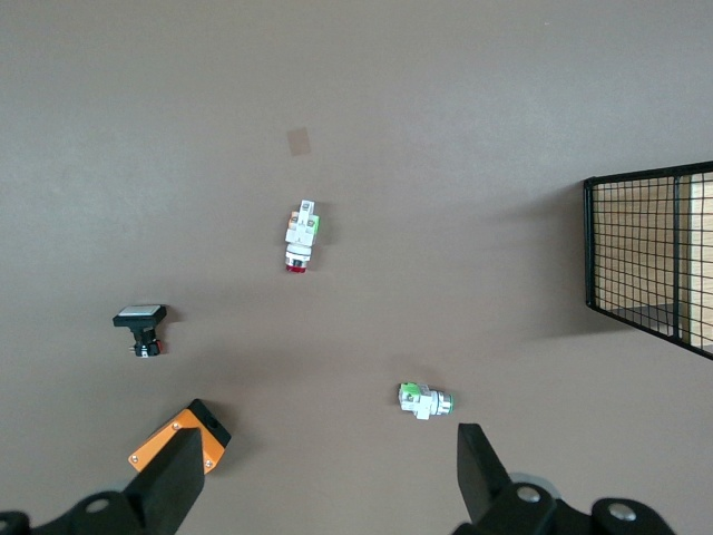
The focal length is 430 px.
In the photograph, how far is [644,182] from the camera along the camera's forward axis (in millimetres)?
429

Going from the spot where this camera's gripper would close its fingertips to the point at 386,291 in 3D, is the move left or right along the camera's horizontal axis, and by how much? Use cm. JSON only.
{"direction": "right", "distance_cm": 4.2}

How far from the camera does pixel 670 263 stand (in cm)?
39.8

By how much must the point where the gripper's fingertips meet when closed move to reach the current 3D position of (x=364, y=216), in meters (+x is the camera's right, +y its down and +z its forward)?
(0.016, -0.129, 0.354)

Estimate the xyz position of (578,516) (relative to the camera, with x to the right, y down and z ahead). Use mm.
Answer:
(53, 59, 103)

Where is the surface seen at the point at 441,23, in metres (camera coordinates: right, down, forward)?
(0.092, -0.281, 0.485)

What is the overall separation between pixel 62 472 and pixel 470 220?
62.3 cm

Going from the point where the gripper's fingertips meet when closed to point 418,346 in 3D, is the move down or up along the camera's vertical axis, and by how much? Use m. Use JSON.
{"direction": "down", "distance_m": 0.030}

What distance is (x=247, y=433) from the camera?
56.1 cm

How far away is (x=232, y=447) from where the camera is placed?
56.4 cm

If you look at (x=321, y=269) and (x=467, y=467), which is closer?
(x=467, y=467)

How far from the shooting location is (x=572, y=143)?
50.5 cm

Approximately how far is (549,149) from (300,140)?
11.56 inches

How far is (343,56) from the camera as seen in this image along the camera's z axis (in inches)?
19.28

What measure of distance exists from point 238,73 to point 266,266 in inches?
8.90

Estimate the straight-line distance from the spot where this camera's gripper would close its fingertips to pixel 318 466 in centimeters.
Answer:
45.1

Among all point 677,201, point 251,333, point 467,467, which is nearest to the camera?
point 467,467

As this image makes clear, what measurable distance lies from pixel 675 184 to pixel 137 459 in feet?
2.04

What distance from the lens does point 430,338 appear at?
541 mm

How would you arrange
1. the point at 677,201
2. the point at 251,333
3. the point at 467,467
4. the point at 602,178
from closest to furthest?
1. the point at 467,467
2. the point at 677,201
3. the point at 602,178
4. the point at 251,333

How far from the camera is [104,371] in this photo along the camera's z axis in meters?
0.55

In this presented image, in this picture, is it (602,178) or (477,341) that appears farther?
(477,341)

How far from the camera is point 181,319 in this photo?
1.761ft

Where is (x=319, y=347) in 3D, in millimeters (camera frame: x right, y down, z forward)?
(-51, 94, 543)

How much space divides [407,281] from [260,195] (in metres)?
0.20

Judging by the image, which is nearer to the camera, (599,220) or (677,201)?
(677,201)

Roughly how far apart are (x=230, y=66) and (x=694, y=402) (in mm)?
713
